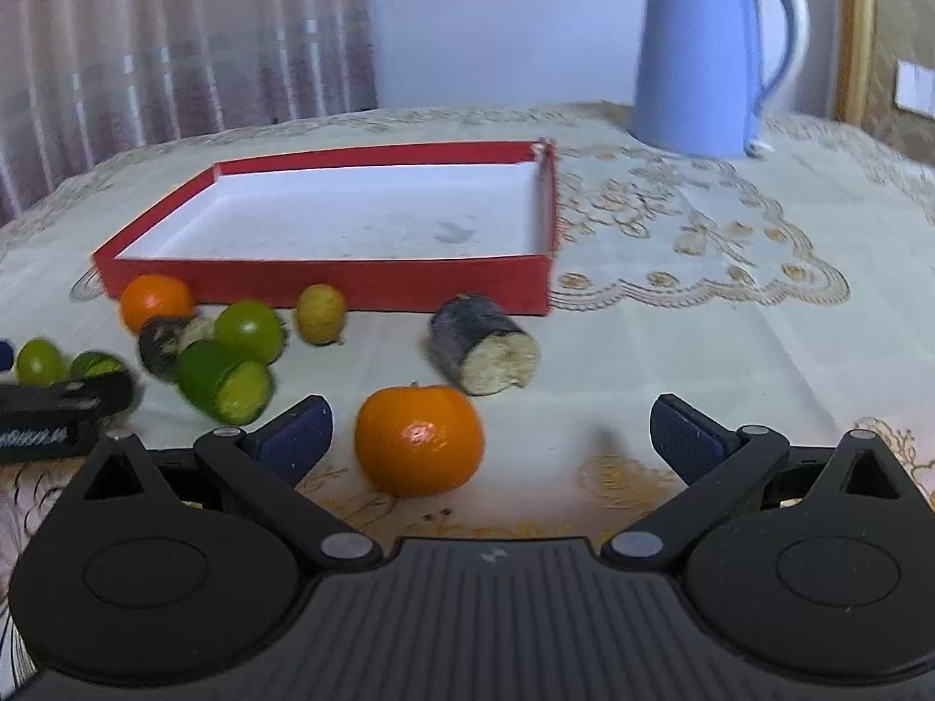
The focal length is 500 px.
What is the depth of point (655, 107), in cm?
50.2
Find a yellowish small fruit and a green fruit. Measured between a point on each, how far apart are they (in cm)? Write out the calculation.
Yellowish small fruit: pixel (322, 305), depth ≈ 23.2 cm
Green fruit: pixel (249, 326), depth ≈ 21.4 cm
Gap in the image plane ≈ 3.4 cm
Depth gap = 23.2 - 21.4 = 1.8 cm
Straight-line distance = √(gap in the image plane² + depth gap²) = √(3.4² + 1.8²) = 3.8 cm
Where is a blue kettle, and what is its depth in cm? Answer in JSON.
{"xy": [700, 88], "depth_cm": 46.2}
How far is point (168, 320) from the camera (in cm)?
20.5
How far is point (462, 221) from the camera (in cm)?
35.1
